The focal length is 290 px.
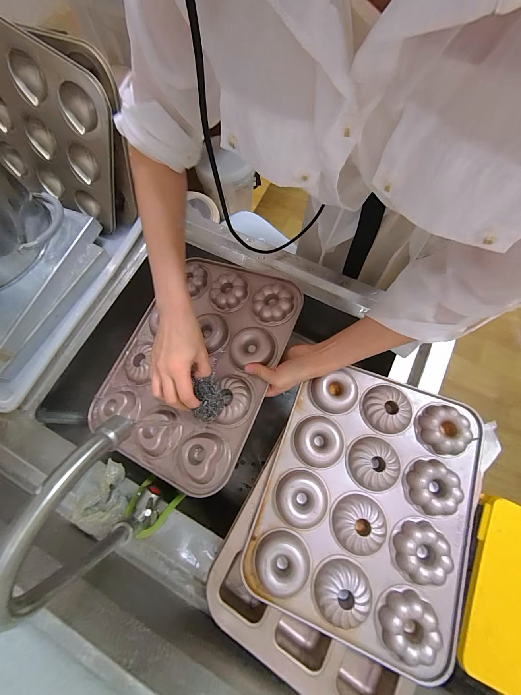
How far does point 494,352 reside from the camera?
1.33 m

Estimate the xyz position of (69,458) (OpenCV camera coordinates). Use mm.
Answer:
(-130, 74, 193)

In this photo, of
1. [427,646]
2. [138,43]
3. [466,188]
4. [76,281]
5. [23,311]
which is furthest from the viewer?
[76,281]

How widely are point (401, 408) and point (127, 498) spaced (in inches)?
16.53

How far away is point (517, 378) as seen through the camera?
50.74 inches

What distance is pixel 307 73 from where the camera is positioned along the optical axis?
20.1 cm

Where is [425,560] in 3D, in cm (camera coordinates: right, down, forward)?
(19.9, 25.8, 36.2)

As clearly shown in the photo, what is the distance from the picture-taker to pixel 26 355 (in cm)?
48.3

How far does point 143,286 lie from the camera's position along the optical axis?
685mm

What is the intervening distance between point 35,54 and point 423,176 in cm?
53.3

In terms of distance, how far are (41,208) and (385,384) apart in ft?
2.23

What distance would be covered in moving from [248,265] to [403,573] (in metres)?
0.52

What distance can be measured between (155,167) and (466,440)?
21.08 inches

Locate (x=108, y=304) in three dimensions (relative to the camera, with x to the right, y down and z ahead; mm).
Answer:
(-288, -84, 528)

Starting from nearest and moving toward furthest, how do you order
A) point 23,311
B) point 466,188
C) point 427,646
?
point 466,188
point 427,646
point 23,311

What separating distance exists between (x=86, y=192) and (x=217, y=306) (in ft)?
1.10

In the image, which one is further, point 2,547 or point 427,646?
point 427,646

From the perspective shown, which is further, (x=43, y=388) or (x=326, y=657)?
(x=43, y=388)

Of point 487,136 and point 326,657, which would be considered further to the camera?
point 326,657

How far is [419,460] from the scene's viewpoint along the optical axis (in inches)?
15.85

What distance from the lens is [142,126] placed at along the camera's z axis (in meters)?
0.31

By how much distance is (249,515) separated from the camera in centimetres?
39.5

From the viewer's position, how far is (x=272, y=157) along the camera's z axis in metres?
0.28
